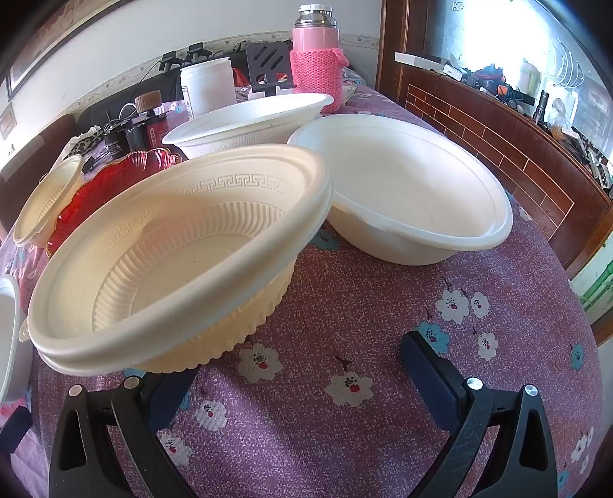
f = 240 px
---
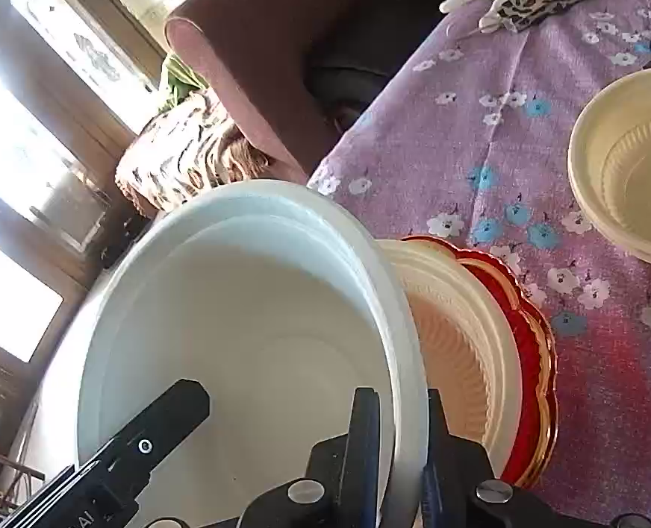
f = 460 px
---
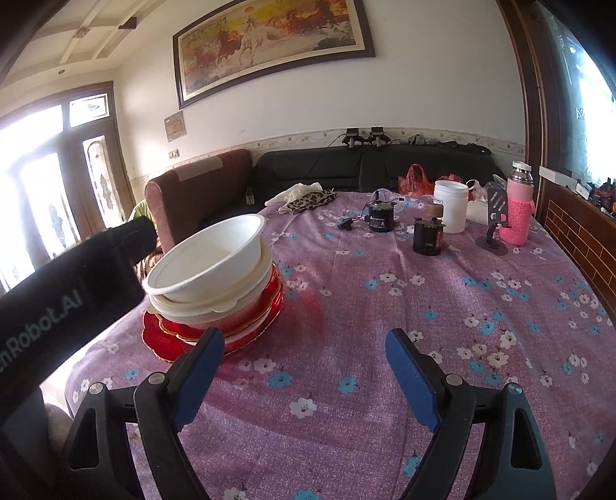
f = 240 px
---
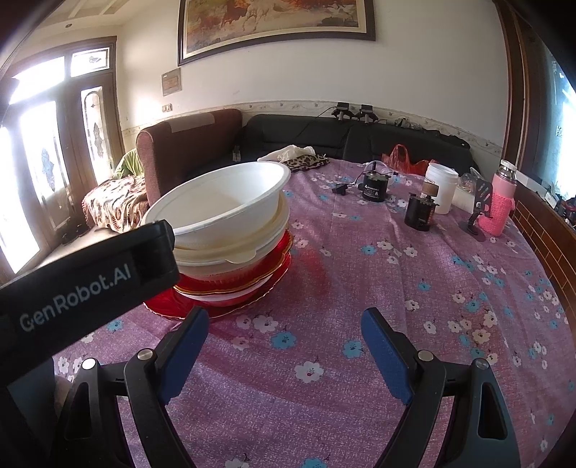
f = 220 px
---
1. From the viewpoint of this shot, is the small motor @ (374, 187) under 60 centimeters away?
Yes.
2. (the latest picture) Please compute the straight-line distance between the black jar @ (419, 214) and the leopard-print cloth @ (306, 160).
39.6 centimeters.
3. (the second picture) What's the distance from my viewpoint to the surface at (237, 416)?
17.7 centimeters.
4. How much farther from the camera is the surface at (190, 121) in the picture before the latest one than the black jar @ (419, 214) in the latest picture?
151.5 centimeters.
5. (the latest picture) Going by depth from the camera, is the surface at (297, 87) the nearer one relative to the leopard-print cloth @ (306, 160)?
No.
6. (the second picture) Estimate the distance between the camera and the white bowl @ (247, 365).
18.0 centimeters.
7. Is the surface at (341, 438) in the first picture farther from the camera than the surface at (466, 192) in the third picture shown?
No.
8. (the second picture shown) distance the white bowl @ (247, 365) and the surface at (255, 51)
126.0 centimeters.
